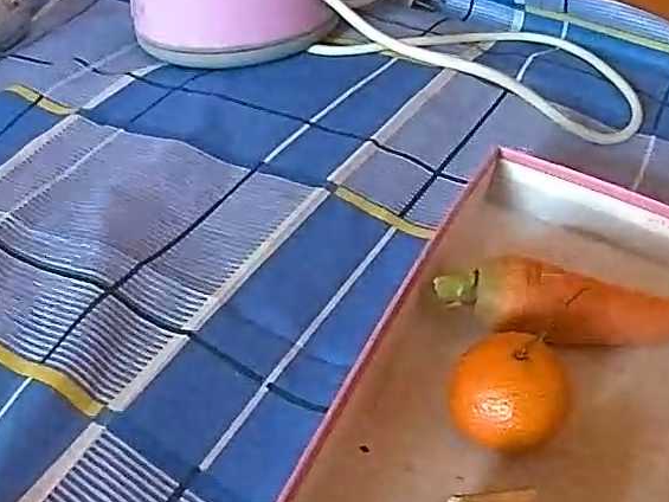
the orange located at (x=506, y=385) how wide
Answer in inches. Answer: Roughly 1.5 in
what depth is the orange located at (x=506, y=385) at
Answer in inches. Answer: Roughly 8.8 in
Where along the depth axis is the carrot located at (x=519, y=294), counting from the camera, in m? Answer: Roughly 0.256 m
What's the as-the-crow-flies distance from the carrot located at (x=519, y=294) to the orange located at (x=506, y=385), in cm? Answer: Roughly 4.5 cm
